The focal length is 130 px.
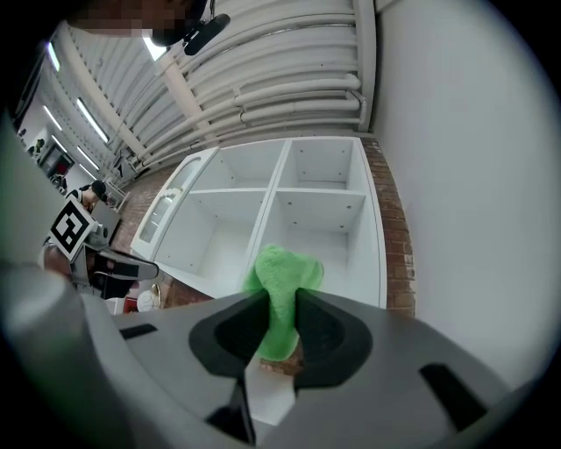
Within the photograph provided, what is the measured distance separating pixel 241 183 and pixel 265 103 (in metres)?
0.807

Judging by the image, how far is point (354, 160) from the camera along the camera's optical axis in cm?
46.4

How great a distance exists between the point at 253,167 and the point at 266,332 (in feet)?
2.529

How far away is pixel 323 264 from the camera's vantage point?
49.1 cm

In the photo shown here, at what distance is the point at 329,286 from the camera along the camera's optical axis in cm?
44.8

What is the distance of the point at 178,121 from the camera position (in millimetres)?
1364

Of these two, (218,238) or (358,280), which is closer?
(358,280)

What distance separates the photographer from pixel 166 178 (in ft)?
5.002

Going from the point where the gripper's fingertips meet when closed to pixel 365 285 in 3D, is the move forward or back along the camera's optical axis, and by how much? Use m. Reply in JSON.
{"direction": "forward", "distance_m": 0.163}

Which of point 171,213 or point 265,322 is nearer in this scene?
point 265,322

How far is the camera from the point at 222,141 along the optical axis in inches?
53.41

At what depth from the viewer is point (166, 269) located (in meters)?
0.350

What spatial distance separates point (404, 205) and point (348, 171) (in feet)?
1.250

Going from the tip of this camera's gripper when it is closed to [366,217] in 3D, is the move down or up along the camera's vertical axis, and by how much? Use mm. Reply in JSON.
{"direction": "up", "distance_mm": 71}

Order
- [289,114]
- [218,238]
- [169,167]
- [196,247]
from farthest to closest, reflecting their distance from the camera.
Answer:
1. [169,167]
2. [289,114]
3. [218,238]
4. [196,247]

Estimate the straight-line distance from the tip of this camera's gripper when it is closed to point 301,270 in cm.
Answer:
2.7

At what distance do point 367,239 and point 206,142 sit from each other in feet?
6.218

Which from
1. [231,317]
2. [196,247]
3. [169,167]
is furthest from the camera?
[169,167]

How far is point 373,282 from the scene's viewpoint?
0.758ft

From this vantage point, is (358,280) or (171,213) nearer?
(358,280)

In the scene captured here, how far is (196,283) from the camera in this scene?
300 mm

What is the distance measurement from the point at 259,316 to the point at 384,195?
860 mm

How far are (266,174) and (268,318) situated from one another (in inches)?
29.86

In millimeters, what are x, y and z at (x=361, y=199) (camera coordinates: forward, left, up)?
(338, -224, 69)

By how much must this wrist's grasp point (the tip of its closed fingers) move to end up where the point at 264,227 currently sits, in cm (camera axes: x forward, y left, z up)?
(23.3, 4.0, 4.3)

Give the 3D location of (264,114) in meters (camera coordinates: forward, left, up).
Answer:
(0.962, 0.158, 0.960)

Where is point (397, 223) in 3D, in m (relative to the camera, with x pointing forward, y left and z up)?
(0.553, -0.591, 0.004)
